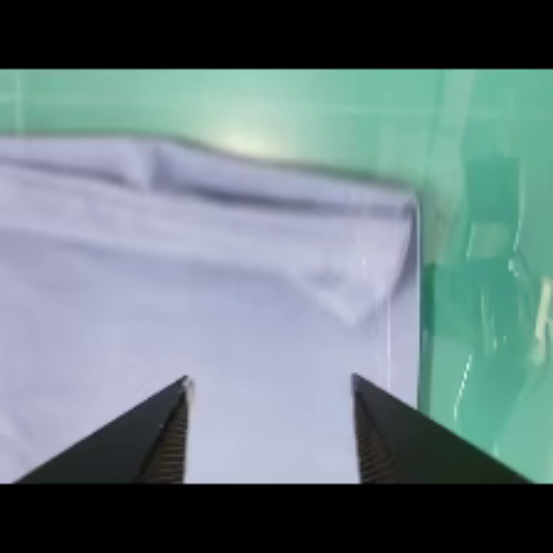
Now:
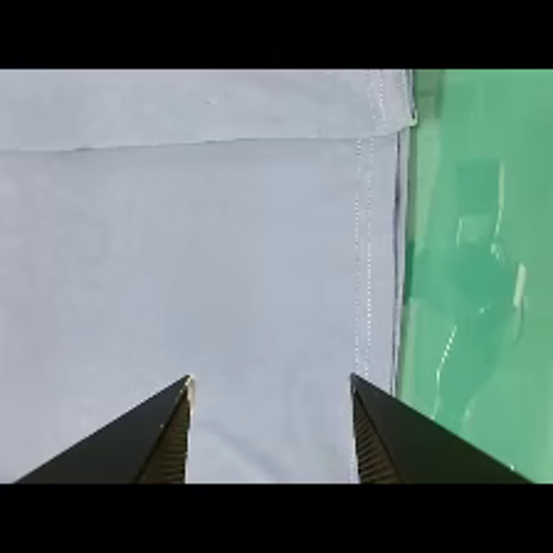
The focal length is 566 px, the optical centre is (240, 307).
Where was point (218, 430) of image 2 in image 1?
out of view
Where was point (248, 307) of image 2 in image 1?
out of view
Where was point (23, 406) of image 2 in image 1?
out of view
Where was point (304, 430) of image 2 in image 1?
out of view
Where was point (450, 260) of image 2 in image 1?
out of view
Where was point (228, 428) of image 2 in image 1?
out of view
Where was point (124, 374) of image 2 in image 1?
out of view
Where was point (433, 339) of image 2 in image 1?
out of view
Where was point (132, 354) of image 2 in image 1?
out of view
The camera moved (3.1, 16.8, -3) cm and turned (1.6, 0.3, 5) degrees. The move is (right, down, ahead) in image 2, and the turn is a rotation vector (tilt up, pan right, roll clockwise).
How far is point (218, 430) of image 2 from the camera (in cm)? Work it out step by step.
In image 1: out of view, so can't triangulate
Depth ≈ 35.7 cm
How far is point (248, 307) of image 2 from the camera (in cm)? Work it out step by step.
In image 1: out of view, so can't triangulate
Depth ≈ 33.4 cm
